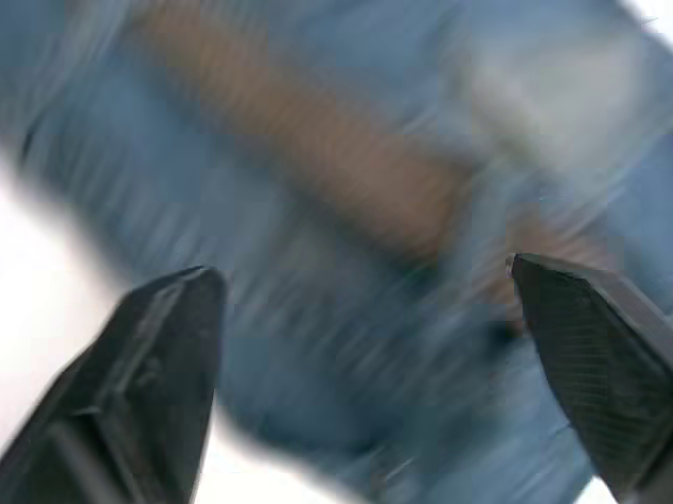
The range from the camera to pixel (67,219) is 13.4 centimetres.
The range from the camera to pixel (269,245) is 13.6 centimetres.
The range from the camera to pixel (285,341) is 12.9 centimetres.
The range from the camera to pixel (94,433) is 5.4 centimetres.
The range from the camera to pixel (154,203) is 13.5 centimetres.
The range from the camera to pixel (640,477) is 6.1 centimetres.
